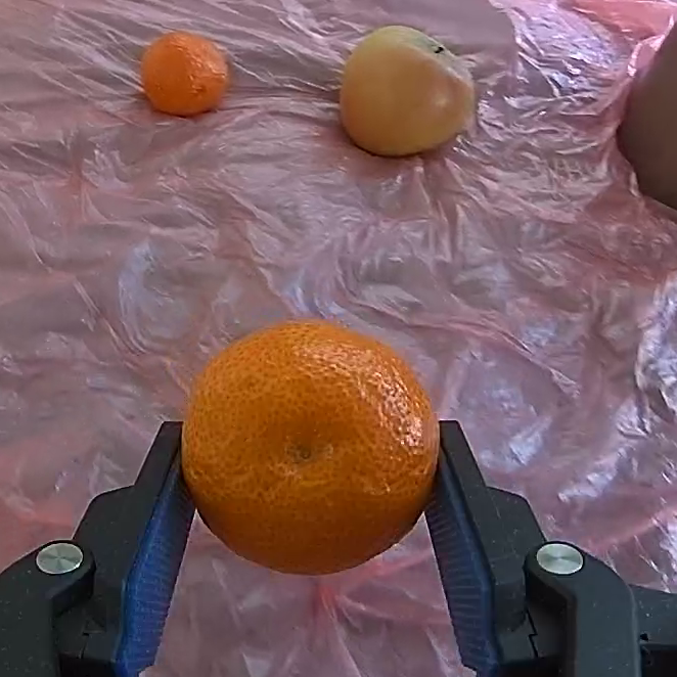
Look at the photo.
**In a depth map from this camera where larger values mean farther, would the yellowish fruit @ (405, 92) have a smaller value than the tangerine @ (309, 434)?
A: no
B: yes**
A

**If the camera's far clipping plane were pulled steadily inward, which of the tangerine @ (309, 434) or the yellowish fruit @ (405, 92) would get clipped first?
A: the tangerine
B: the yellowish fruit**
B

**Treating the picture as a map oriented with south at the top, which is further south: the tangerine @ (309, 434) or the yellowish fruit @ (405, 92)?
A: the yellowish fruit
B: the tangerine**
A

